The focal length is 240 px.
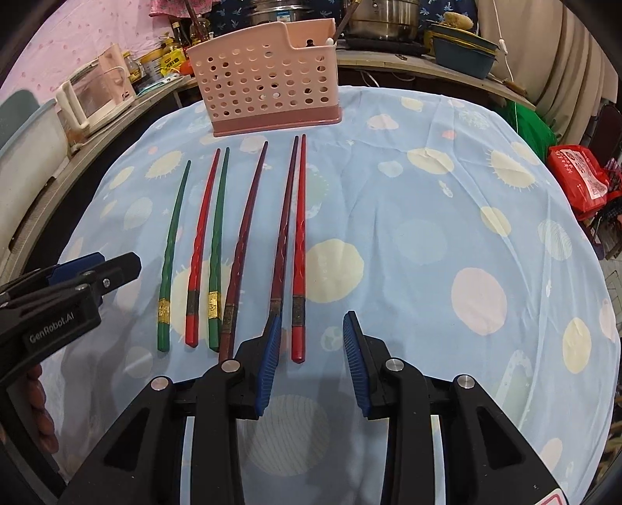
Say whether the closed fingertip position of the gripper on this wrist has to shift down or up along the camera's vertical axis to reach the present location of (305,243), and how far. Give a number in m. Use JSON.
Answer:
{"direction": "up", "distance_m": 0.049}

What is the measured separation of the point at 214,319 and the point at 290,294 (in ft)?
0.171

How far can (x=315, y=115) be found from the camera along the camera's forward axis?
0.866 feet

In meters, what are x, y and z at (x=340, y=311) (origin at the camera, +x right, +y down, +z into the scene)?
(0.017, 0.030, 0.140)

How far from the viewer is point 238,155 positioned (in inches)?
9.80

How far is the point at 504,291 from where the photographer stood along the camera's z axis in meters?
0.128

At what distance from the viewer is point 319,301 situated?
0.475ft

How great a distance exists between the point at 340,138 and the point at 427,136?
0.345 ft

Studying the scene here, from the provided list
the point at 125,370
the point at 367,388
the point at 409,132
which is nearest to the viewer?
the point at 367,388

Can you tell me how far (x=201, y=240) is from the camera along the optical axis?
0.182 m

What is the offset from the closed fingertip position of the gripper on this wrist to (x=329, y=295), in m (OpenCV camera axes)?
(0.009, -0.016, 0.017)

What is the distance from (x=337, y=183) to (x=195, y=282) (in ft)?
0.463

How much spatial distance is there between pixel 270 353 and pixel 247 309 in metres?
0.060

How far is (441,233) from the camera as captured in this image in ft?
0.529

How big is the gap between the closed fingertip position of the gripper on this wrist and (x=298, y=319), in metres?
0.013

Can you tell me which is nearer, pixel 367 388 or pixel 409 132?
pixel 367 388

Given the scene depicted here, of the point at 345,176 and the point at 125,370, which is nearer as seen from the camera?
the point at 125,370

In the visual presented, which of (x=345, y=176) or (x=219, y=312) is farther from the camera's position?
(x=345, y=176)

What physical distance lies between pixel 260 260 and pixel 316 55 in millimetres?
236

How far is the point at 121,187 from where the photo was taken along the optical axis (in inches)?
10.40

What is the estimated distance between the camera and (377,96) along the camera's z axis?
0.955 ft

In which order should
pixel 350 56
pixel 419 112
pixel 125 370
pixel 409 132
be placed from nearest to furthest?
pixel 125 370 → pixel 409 132 → pixel 419 112 → pixel 350 56

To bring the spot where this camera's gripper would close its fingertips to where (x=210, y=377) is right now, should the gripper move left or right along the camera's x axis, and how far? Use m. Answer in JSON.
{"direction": "left", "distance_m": 0.035}

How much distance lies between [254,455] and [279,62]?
350 millimetres

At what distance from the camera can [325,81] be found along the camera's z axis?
227mm

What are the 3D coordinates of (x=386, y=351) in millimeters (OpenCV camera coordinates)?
(29, 36, 87)

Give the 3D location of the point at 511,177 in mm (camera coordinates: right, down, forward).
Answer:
(216, -91, 184)
